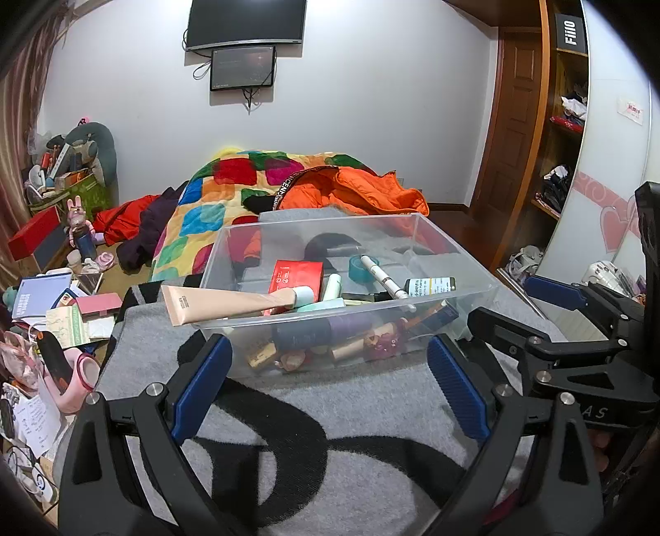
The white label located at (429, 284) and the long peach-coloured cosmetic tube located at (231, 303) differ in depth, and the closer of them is the long peach-coloured cosmetic tube.
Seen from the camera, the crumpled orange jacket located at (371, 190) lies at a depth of 55.2 cm.
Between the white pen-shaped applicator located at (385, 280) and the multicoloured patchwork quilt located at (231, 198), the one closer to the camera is the white pen-shaped applicator.
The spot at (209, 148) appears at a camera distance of 144.2 cm.
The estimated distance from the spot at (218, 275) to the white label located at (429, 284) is 20.7 cm.
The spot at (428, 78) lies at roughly 149.1 cm from the camera.
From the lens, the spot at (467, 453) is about 13.1 cm away.
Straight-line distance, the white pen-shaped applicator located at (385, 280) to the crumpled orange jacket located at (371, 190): 36.2 cm.
